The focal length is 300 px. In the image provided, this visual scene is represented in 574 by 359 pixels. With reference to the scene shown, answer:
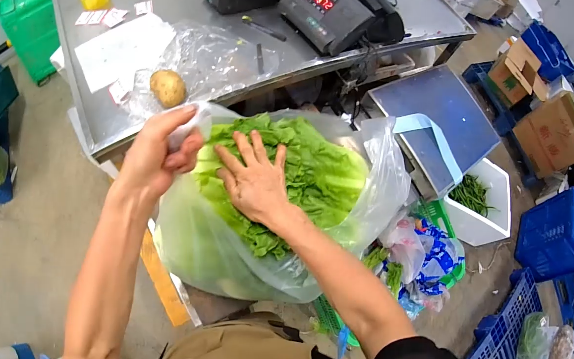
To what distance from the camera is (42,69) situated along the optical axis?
137.2cm

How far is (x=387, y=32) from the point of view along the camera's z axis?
836 millimetres

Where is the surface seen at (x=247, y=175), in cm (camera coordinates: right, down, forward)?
(-6.1, -0.7, 45.9)

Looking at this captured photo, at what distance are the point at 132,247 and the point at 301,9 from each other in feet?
2.50

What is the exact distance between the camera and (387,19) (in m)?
0.77

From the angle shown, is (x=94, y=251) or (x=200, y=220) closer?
(x=94, y=251)

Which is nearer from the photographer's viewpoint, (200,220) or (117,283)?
(117,283)

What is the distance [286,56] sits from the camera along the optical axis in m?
0.76

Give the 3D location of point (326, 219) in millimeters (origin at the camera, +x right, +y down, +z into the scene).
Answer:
(70, 69, 526)

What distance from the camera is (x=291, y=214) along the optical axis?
43.3cm

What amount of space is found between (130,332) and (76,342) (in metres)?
1.09

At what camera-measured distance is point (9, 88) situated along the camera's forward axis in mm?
1104

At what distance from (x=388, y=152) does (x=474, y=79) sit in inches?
97.28

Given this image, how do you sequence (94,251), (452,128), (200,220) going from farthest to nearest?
(452,128)
(200,220)
(94,251)

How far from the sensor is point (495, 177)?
5.291 ft

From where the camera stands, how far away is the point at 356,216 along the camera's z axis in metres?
0.50

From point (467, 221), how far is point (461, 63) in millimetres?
1559

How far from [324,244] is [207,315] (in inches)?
17.39

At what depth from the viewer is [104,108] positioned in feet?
2.02

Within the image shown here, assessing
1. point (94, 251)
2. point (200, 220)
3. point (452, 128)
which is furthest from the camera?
point (452, 128)

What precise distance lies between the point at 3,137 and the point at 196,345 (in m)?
1.86

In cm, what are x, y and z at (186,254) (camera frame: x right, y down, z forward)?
(-16.9, 12.5, 47.7)

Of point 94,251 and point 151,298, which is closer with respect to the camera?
point 94,251
